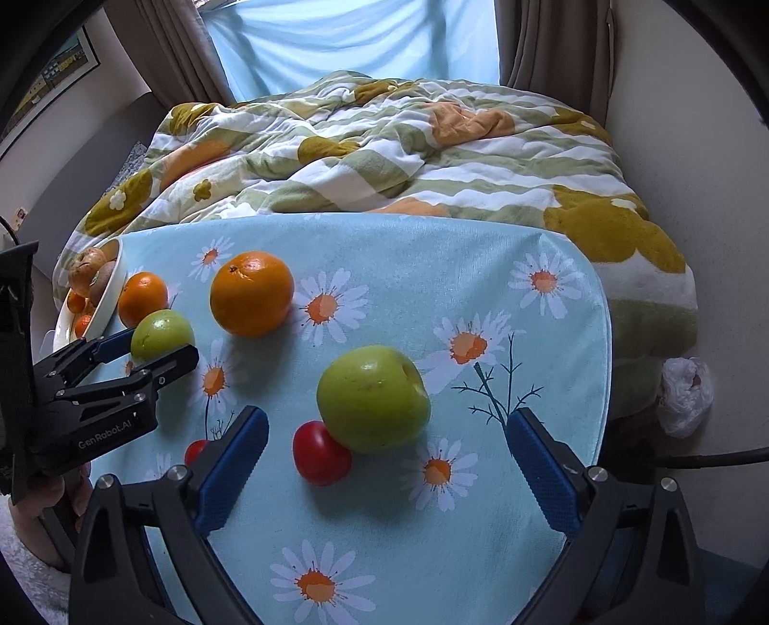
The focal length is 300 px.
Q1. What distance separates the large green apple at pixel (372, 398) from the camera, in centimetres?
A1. The large green apple at pixel (372, 398) appears at a camera distance of 12 cm.

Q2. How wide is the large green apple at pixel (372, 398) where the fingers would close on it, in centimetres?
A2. The large green apple at pixel (372, 398) is roughly 5 cm across.

